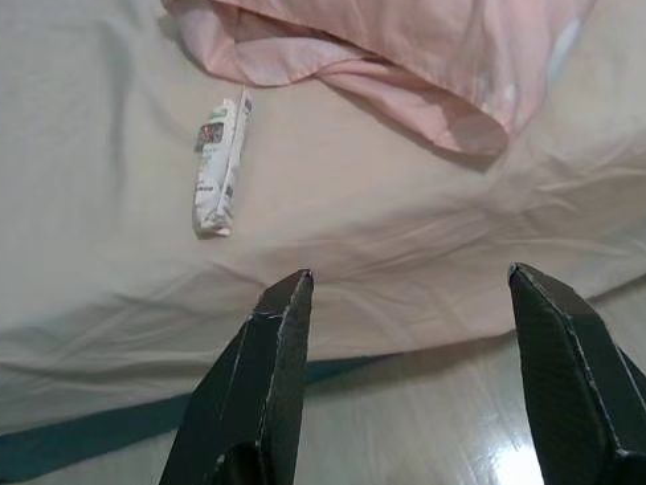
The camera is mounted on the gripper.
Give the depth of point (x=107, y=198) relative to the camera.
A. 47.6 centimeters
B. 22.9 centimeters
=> A. 47.6 centimeters
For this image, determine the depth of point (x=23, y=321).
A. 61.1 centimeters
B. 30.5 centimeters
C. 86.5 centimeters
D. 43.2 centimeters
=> D. 43.2 centimeters
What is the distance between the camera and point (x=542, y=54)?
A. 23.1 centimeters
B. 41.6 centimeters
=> B. 41.6 centimeters
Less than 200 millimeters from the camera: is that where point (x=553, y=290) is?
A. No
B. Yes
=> B. Yes
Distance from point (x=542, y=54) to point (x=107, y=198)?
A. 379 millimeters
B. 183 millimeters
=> A. 379 millimeters
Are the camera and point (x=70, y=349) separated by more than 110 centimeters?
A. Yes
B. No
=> B. No
